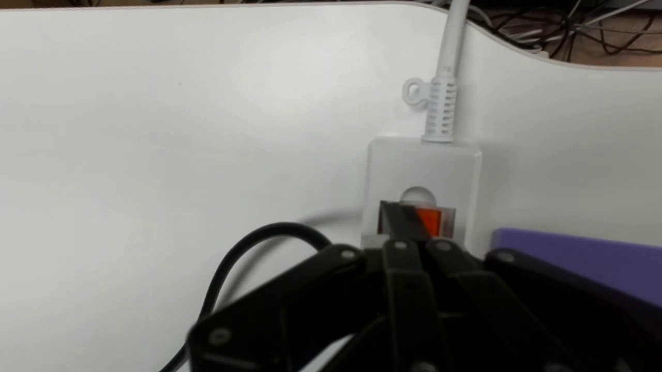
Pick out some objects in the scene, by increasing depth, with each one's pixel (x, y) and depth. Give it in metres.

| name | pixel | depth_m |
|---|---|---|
| white power strip | [445, 175] | 0.180 |
| purple box | [635, 269] | 0.185 |
| black cable | [312, 236] | 0.222 |

